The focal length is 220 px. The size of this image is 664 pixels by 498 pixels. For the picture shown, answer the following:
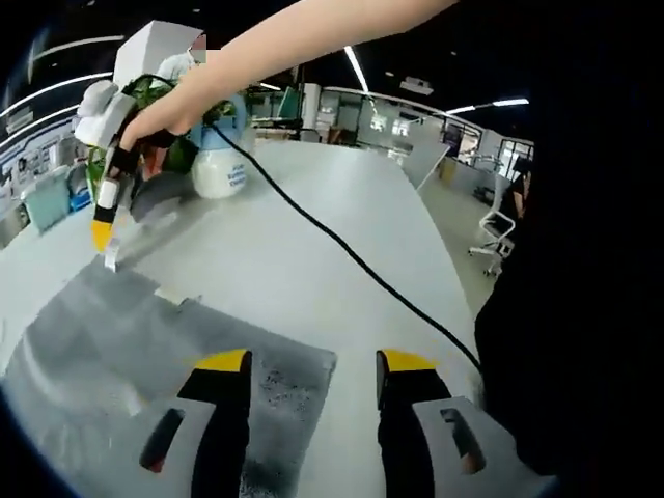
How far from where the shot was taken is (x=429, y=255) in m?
0.30

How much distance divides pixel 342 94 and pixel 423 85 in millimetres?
2326

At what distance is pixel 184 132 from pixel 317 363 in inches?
10.39

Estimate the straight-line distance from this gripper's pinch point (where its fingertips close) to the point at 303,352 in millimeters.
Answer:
40

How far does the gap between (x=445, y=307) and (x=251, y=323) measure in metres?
0.20

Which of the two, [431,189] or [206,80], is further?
[431,189]

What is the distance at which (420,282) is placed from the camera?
0.796ft

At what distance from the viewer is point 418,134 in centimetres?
489.2

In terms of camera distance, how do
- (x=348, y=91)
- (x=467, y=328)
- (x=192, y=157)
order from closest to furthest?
(x=467, y=328) → (x=192, y=157) → (x=348, y=91)

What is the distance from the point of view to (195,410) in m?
0.05

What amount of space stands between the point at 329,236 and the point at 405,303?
142 millimetres

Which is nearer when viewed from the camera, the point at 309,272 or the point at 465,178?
the point at 309,272

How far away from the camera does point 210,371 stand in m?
0.08

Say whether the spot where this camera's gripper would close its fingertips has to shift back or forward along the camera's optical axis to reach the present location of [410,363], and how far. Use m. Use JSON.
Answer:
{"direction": "back", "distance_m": 0.033}

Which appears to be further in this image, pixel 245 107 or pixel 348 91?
pixel 348 91

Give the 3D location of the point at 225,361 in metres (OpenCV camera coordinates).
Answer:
(-0.047, 0.053, 0.091)

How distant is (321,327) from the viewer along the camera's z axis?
177 mm

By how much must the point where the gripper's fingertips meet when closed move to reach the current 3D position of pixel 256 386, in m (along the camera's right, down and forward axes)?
(-0.041, 0.040, 0.000)

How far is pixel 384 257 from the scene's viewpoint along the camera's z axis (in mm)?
277

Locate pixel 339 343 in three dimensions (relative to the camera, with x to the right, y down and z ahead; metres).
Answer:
(0.014, 0.073, 0.165)

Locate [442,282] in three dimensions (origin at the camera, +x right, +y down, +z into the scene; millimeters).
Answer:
(153, 38, 247)

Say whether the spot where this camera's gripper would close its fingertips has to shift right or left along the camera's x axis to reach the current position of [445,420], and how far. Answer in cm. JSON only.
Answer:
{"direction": "right", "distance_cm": 4.4}

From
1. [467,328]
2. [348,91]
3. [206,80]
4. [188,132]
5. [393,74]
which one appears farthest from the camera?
[348,91]

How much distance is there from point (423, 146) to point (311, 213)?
2.607ft

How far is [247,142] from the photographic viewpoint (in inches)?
16.31

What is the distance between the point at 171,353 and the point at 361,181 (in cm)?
58.2

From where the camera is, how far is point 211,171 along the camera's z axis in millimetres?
332
